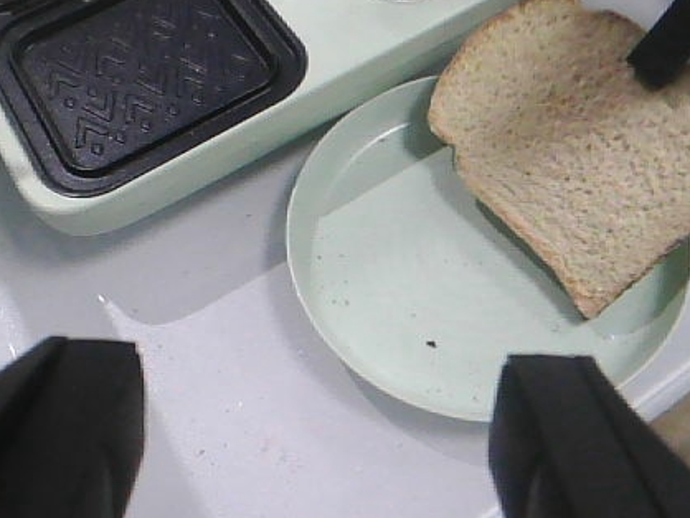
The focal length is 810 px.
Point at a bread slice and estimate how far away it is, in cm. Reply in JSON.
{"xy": [600, 167], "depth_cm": 36.0}
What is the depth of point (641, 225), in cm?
34.9
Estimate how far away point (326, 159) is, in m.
0.408
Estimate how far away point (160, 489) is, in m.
0.349
